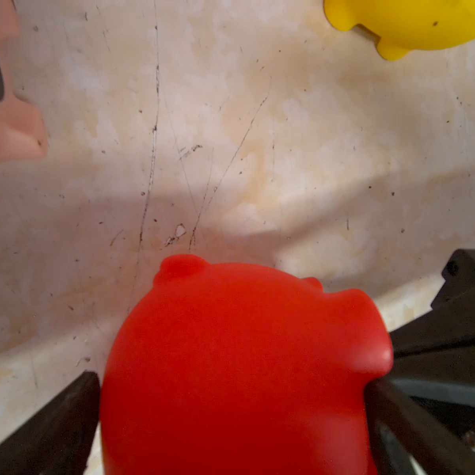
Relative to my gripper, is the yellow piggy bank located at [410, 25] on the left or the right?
Right

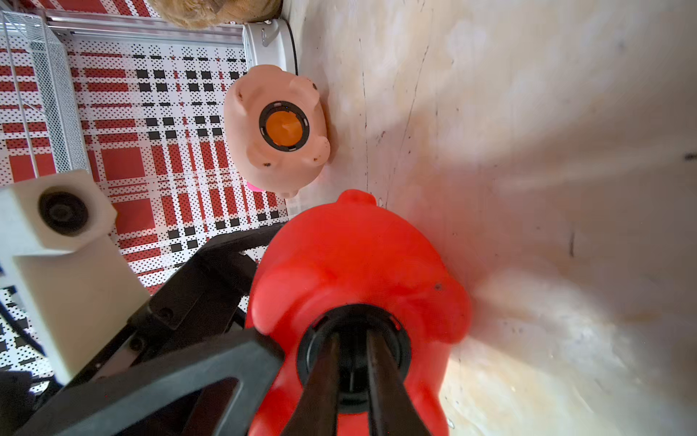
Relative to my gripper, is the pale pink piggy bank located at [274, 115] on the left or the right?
Left

